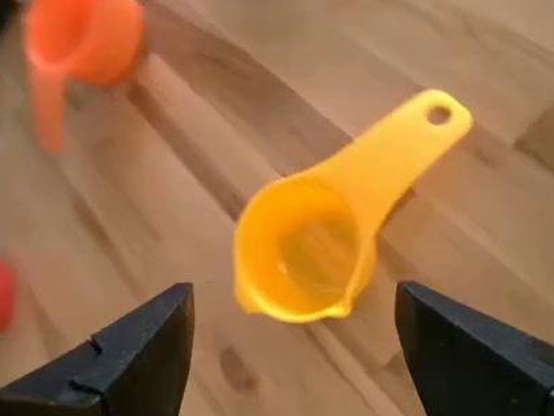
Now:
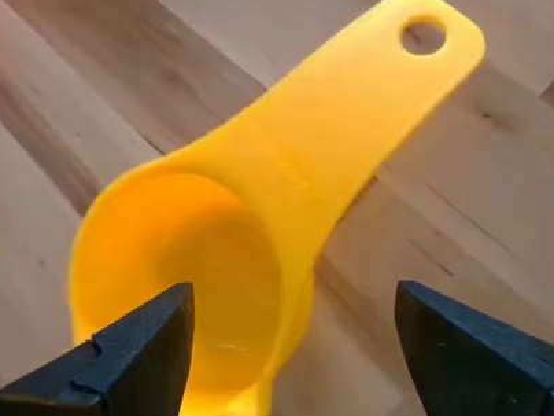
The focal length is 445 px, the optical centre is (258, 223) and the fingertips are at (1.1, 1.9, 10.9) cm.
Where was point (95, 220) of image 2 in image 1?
[252, 210]
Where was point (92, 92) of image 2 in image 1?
[239, 137]
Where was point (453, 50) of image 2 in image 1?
[453, 123]
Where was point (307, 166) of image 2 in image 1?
[375, 183]
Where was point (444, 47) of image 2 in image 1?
[449, 122]
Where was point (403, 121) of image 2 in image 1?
[424, 161]
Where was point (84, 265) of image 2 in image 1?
[244, 238]
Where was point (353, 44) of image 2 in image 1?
[400, 118]
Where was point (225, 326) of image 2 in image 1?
[321, 276]
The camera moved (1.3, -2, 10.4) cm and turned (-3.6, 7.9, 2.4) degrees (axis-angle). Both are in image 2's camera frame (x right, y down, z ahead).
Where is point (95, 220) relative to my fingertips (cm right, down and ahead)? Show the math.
Same point in image 1: (252, 210)
Lens distortion: small
Without the rotation = (252, 210) rotated by (3.6, -7.9, -2.4) degrees = (189, 183)
Parallax in x = 189 - 95 = 94 px
Pixels from centre = 189 - 258 = -69 px
Depth = (focal length × move right - pixels from centre × move ahead) / parallax = (445 × 1.3 - (-69) × 10.4) / 94 = (578.5 - (-717.6)) / 94 = 1296.1 / 94 = 13.8 cm
Right of the camera = (x - centre x) × depth / focal length = (95 - 258) × 13.8 / 445 = -5.1 cm
Down from the camera = (y - centre y) × depth / focal length = (220 - 223) × 13.8 / 445 = -0.1 cm
From the fingertips = (right, down, depth) - fingertips = (-5.1, -0.1, 13.8) - (1.1, 1.9, 10.9) = (-6.2, -2.0, 2.9) cm
Between the fingers? no
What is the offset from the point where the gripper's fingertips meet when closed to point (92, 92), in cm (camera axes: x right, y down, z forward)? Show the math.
Same point in image 1: (239, 137)
Lens distortion: small
Without the rotation = (239, 137) rotated by (3.6, -7.9, -2.4) degrees = (172, 108)
Parallax in x = 172 - 92 = 80 px
Pixels from centre = 172 - 258 = -86 px
Depth = (focal length × move right - pixels from centre × move ahead) / parallax = (445 × 1.3 - (-86) × 10.4) / 80 = (578.5 - (-894.4)) / 80 = 1472.9 / 80 = 18.4 cm
Right of the camera = (x - centre x) × depth / focal length = (92 - 258) × 18.4 / 445 = -6.9 cm
Down from the camera = (y - centre y) × depth / focal length = (92 - 223) × 18.4 / 445 = -5.4 cm
From the fingertips = (right, down, depth) - fingertips = (-6.9, -5.4, 18.4) - (1.1, 1.9, 10.9) = (-8.0, -7.3, 7.5) cm
Between the fingers? no
